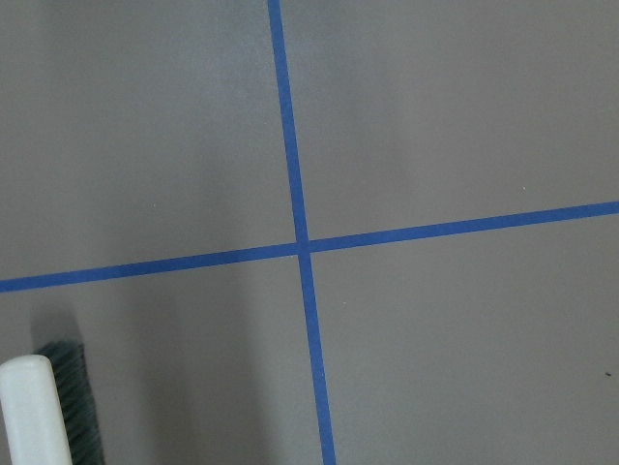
i need the depth for the spot at [565, 248]
(Unit: mm) No need to be exact. 359
i need the depth for the spot at [16, 301]
(Unit: mm) No need to be exact. 356
i need the depth for the spot at [549, 254]
(Unit: mm) No need to be exact. 359
i need the depth for the spot at [300, 75]
(Unit: mm) No need to be exact. 364
i need the depth for the spot at [138, 257]
(Unit: mm) No need to be exact. 358
